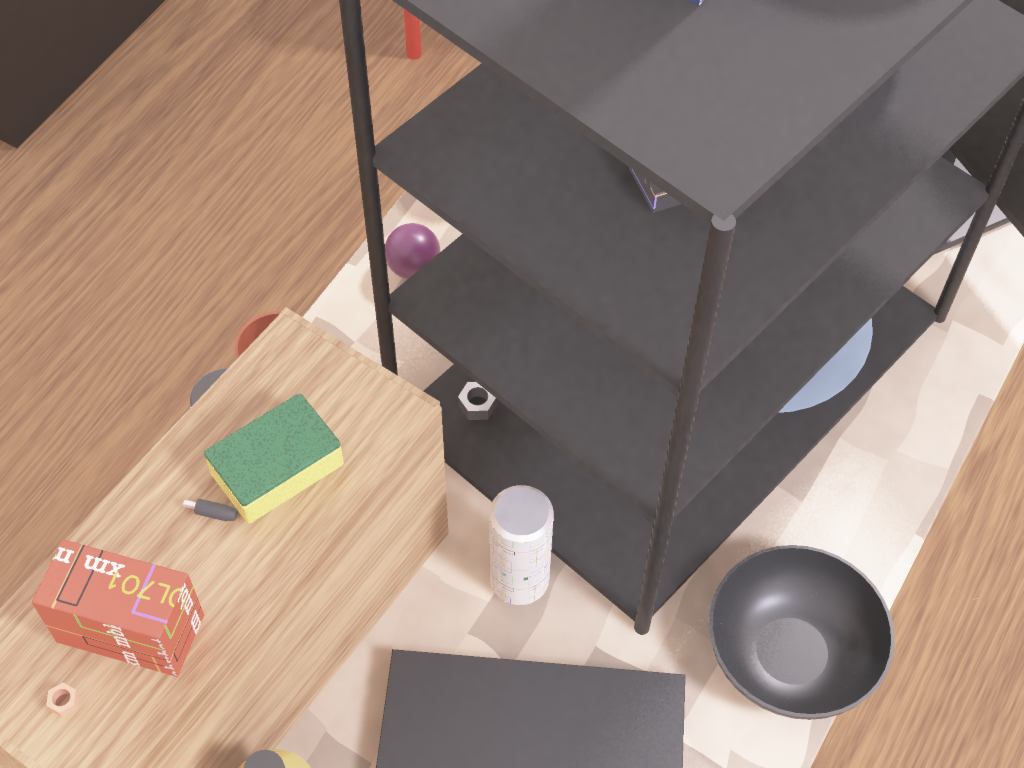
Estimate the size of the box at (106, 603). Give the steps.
Physical size ≈ 11.4 cm
Edges: (40, 584), (197, 629)
Size in the image = √((197 − 40)² + (629 − 584)²) = 163 px
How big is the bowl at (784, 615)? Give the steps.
Physical size ≈ 15.5 cm
Edges: (735, 565), (866, 697)
Size in the image = √((866 − 735)² + (697 − 565)²) = 186 px
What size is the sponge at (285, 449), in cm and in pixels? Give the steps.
Physical size ≈ 9.1 cm
Edges: (223, 489), (325, 425)
Size in the image = √((325 − 223)² + (489 − 425)²) = 120 px
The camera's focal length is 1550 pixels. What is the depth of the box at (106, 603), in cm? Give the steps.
Distance = focal length × physical size ÷ size in the image = 1550 × 11.4 ÷ 163 = 108.4 cm
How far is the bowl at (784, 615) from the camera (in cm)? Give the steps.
Distance = focal length × physical size ÷ size in the image = 1550 × 15.5 ÷ 186 = 129.2 cm
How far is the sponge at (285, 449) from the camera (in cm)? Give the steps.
Distance = focal length × physical size ÷ size in the image = 1550 × 9.1 ÷ 120 = 117.5 cm
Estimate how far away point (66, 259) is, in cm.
253.5
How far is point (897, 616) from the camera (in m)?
2.213
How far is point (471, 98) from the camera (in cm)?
117.6
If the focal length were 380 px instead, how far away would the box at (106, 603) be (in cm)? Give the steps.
Distance = focal length × physical size ÷ size in the image = 380 × 11.4 ÷ 163 = 26.6 cm
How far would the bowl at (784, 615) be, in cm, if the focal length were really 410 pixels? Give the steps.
Distance = focal length × physical size ÷ size in the image = 410 × 15.5 ÷ 186 = 34.2 cm
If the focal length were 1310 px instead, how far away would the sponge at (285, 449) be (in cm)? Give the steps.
Distance = focal length × physical size ÷ size in the image = 1310 × 9.1 ÷ 120 = 99.3 cm
